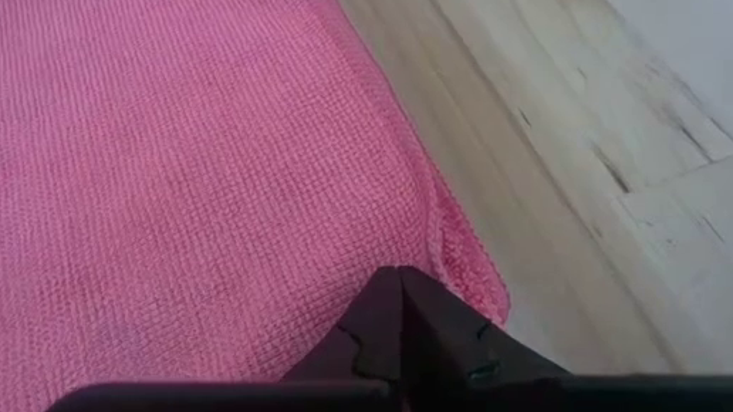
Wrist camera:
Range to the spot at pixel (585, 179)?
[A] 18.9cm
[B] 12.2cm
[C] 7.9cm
[B] 12.2cm
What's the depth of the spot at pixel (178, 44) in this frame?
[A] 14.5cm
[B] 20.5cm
[A] 14.5cm
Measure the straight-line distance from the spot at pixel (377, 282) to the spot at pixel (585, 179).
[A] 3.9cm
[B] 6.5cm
[B] 6.5cm
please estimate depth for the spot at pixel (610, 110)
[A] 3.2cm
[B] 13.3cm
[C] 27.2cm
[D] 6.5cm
[B] 13.3cm
